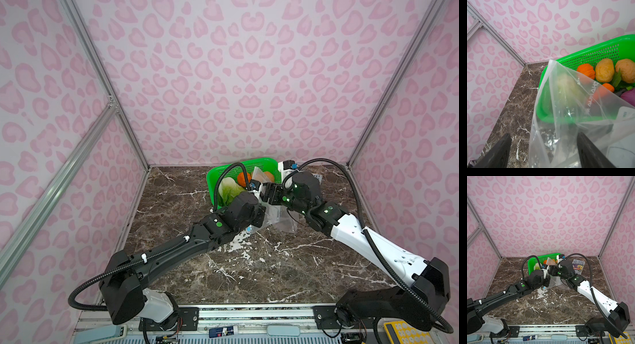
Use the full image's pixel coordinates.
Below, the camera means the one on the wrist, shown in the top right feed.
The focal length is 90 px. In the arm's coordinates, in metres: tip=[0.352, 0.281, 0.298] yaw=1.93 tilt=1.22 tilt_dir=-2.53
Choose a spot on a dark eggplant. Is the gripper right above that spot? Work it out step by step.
Dark eggplant: pixel (620, 92)
Where the gripper would land: (595, 156)
Gap right in the picture ~ 0.127 m
Gap up in the picture ~ 0.148 m
Picture right, in the arm's axes = (cos(yaw), sin(yaw)) = (cos(1.93), sin(1.93)) = (-0.352, 0.936)
Picture up, in the arm's axes = (-sin(yaw), cos(yaw)) = (-0.936, -0.352)
Move = gap right * picture right + gap up * picture up = 0.127 * (-0.352, 0.936) + 0.148 * (-0.936, -0.352) = (-0.183, 0.067) m
Target = tip + move = (0.352, 0.281) + (-0.183, 0.067) = (0.169, 0.348) m
Length of the move = sqrt((-0.183)**2 + 0.067**2) = 0.195 m
Lined up (within 0.02 m)? 0.195 >= 0.02, so no
